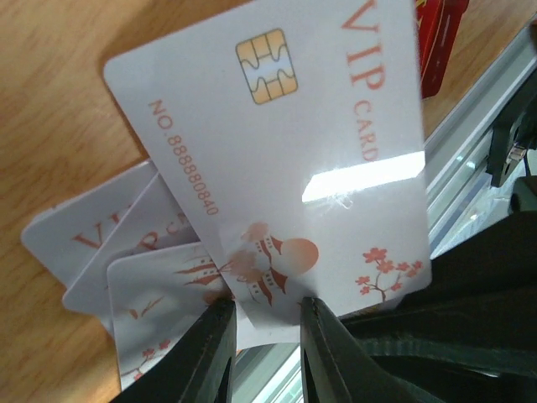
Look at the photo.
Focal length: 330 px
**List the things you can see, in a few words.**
White VIP cards, wooden surface, black gripper fingers, a red object, a metal frame

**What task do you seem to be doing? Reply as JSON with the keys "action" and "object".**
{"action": "handling, possibly picking up or stacking", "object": "white VIP card"}

**Move the end effector until it points at the gold chip located at (x=267, y=67) — how far in each direction, sideways and vertical? A rough figure will do.**
Adjust 0 inches left and 3 inches up.

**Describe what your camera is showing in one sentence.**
Black gripper fingers are at a white VIP card with a gold chip and red floral artwork, above more white cards on a wooden surface.

